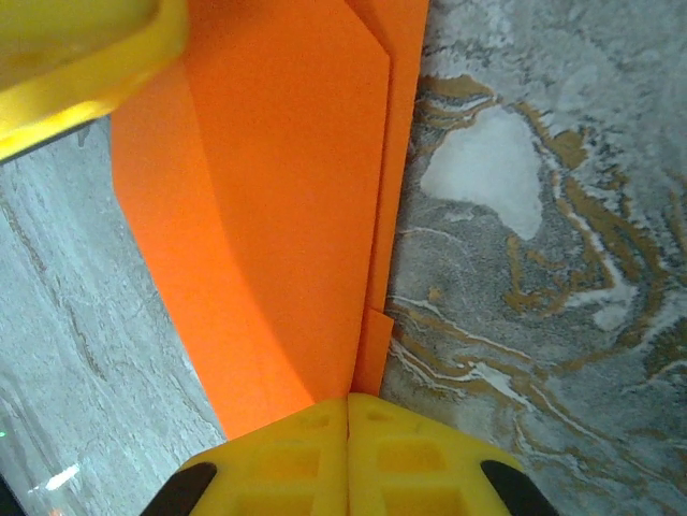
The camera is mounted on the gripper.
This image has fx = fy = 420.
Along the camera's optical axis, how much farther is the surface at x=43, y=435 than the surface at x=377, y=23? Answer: 14.6 centimetres
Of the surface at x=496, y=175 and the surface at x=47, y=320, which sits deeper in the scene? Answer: the surface at x=47, y=320
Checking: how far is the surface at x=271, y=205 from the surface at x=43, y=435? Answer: 21.6 centimetres
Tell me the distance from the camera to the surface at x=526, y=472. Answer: 7.5 centimetres
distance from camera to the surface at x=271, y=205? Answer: 9.3 centimetres
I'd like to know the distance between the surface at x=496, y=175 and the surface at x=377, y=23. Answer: 3.3 centimetres
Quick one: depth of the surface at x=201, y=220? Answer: 11.0 centimetres
